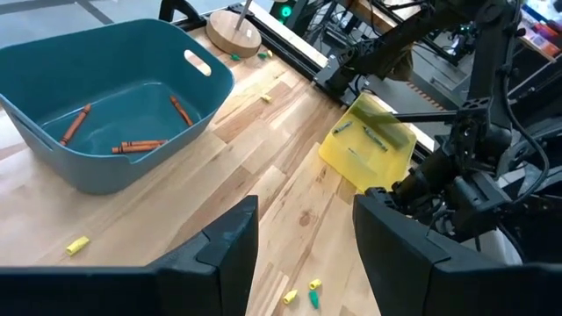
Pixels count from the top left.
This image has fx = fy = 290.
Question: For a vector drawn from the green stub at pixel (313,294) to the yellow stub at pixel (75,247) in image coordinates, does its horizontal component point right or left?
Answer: left

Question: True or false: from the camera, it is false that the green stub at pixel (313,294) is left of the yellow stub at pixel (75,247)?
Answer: true

